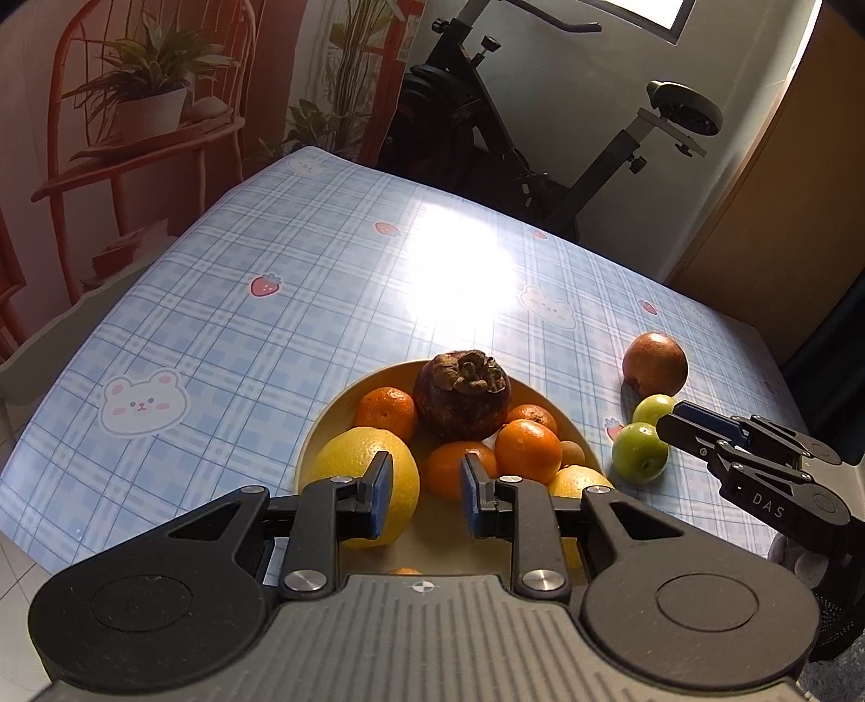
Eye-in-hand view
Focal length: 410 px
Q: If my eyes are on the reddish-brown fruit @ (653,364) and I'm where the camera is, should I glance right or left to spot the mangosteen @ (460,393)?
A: left
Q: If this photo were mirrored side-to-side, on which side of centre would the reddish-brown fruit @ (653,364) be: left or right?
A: left
